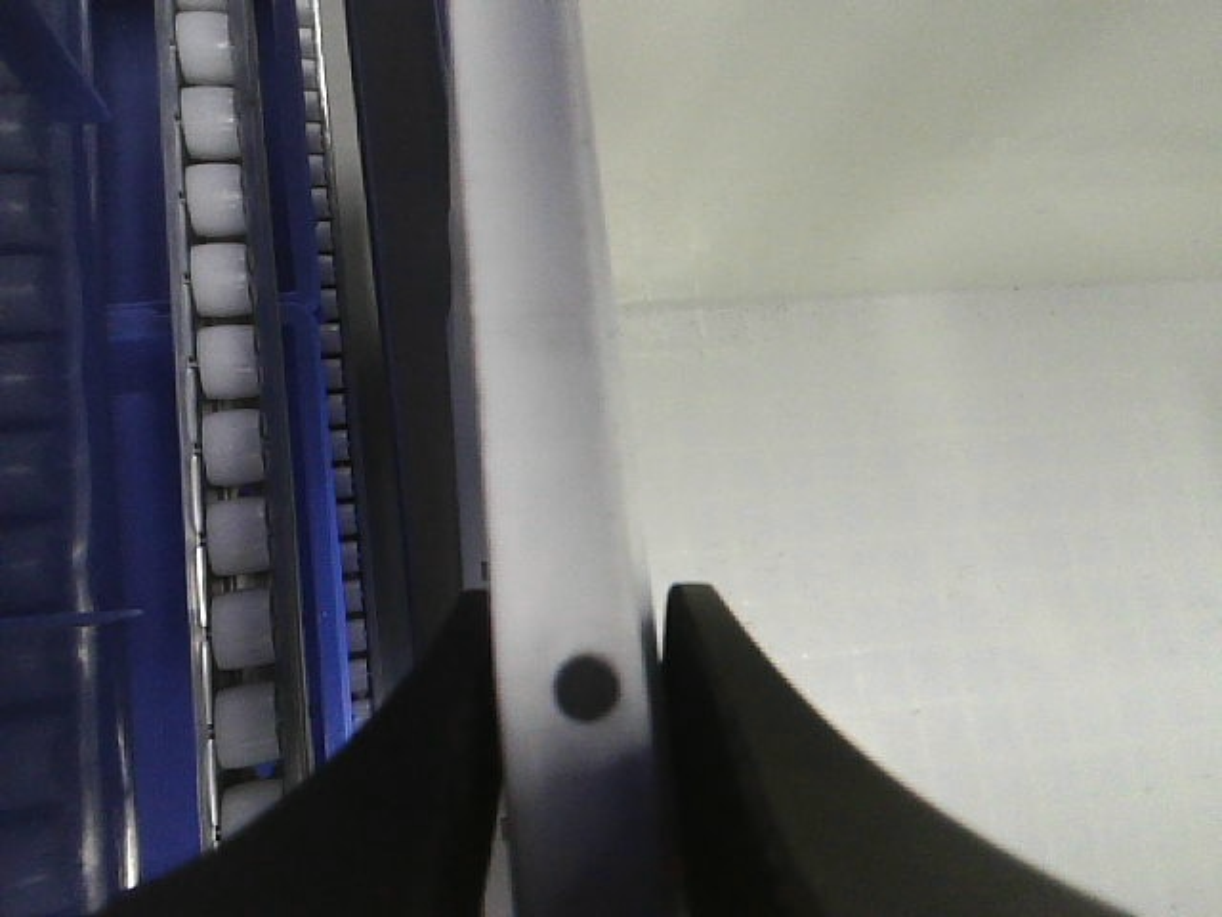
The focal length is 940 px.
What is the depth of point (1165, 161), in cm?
26.6
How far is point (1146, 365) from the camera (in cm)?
34.8
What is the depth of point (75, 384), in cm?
36.1
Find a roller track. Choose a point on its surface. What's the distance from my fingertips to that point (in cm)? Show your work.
Where the fingertips would meet: pixel (591, 655), depth ≈ 12.0 cm
Roller track: pixel (230, 440), depth ≈ 37.8 cm
Forward = object depth − fingertip depth = 37.8 − 12.0 = 25.8 cm
Right of the fingertips ≈ -14.4 cm
Down from the fingertips ≈ -2.2 cm
Total distance = √(forward² + right² + down²) = √(25.8² + (-14.4)² + (-2.2)²) = 29.6 cm
